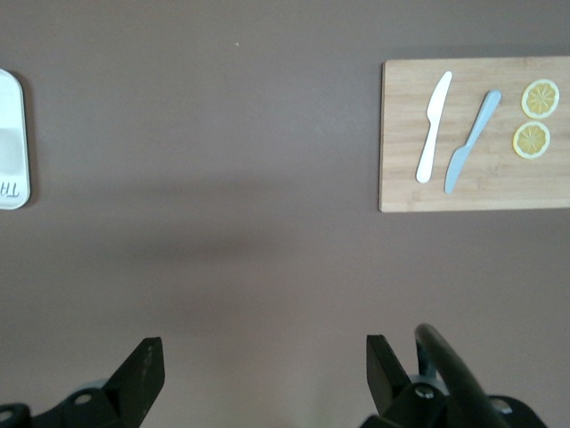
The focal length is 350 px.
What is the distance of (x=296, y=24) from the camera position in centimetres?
52.7

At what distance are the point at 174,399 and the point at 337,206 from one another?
47.2 cm

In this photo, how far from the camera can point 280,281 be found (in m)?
0.605

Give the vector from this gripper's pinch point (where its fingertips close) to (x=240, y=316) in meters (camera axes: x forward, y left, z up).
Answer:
(0.453, 0.074, -0.122)

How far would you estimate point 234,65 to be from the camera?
1.766 ft

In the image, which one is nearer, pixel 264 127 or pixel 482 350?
pixel 264 127

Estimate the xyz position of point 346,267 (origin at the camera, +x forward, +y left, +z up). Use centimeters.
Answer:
(60.2, -10.3, -9.1)

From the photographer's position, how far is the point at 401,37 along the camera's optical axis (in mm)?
532

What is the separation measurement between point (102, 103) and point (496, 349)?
2.660 ft

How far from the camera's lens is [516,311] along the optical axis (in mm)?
620

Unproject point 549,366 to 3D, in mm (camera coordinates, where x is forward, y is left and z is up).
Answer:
(642, -492, -284)

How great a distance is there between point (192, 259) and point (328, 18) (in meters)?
0.446

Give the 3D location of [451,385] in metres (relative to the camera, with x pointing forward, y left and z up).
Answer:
(0.103, -0.050, -0.052)

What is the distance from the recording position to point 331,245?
1.950 ft

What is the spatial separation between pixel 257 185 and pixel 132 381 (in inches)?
18.41

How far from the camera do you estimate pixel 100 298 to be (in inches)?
23.94

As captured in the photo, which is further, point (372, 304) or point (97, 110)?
point (372, 304)

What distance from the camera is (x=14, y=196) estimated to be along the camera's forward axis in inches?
22.53

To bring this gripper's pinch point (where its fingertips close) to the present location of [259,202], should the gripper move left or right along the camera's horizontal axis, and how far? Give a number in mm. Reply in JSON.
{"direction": "left", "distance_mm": 35}

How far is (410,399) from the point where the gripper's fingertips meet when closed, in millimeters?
79

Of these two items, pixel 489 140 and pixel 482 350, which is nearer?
pixel 489 140

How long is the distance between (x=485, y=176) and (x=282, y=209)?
341 mm

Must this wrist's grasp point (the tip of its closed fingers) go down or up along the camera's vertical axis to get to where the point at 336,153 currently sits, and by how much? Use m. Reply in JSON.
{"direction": "up", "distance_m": 0.161}

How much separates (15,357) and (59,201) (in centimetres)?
31.0

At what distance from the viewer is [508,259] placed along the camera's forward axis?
1.973ft
